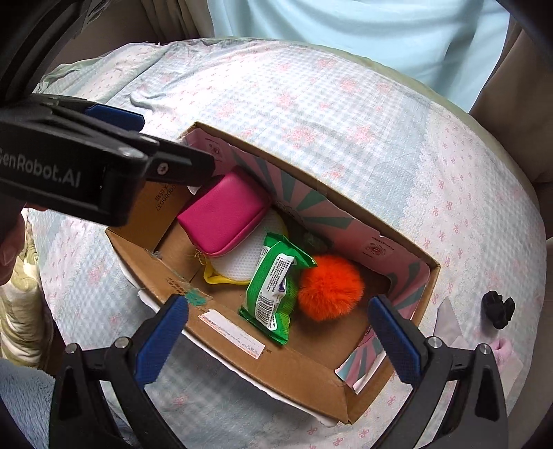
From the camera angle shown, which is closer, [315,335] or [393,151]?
[315,335]

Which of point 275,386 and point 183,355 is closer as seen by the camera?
point 275,386

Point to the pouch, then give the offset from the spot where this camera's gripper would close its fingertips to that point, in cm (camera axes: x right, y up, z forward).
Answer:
(223, 214), offset (-5.7, 6.0, 8.9)

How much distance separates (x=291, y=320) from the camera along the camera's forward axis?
0.24 m

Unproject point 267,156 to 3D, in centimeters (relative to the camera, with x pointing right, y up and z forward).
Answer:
(-0.9, 7.9, 19.8)

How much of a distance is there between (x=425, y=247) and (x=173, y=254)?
0.36 meters

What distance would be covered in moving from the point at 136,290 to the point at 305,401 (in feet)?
0.89

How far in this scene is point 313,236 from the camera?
8.83 inches

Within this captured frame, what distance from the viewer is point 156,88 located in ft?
1.45

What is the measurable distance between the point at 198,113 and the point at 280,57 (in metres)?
0.29

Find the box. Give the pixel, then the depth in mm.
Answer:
(287, 366), 173 mm

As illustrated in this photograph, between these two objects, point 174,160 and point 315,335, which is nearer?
point 174,160

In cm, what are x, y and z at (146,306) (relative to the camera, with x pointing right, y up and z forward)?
(-18.7, -10.0, 25.2)

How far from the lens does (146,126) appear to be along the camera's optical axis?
1.239 feet

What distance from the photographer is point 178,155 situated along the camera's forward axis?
0.08m

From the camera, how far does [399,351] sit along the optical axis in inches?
2.73

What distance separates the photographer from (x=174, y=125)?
36.3 cm

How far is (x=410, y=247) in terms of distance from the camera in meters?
0.16

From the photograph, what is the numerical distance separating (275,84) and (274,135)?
0.564 feet
